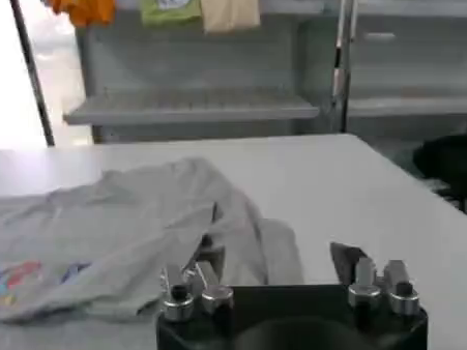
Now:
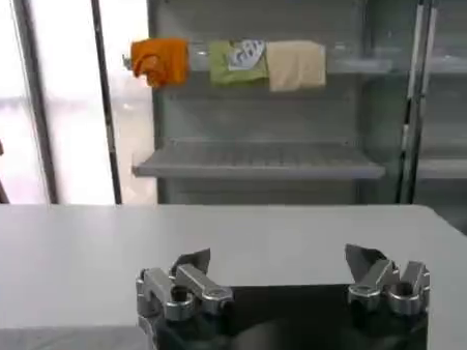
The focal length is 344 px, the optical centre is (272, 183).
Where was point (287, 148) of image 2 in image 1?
[225, 92]
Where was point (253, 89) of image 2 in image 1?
[186, 30]
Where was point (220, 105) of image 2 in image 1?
[152, 48]
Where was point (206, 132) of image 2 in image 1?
[140, 77]
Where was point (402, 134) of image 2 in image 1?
[333, 76]
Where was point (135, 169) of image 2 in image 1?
[66, 117]
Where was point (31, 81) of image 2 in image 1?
out of view
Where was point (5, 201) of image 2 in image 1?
out of view
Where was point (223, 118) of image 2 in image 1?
[157, 62]
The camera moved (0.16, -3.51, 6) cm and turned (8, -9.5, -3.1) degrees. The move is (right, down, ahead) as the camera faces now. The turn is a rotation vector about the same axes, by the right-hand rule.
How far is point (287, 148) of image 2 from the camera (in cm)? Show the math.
Match in image 1: (225, 92)
Lens distortion: small
Without the rotation = (225, 92) rotated by (-8, 9.5, 3.1) degrees = (286, 142)
Shift in y = 142 - 148 = -6 px, too small to triangulate
Depth ≈ 146.8 cm
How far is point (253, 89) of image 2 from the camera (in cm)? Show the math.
Match in image 1: (186, 30)
Lens distortion: small
Without the rotation = (186, 30) rotated by (-8, 9.5, 3.1) degrees = (254, 85)
Shift in y = 85 - 89 = -4 px, too small to triangulate
Depth ≈ 150.9 cm
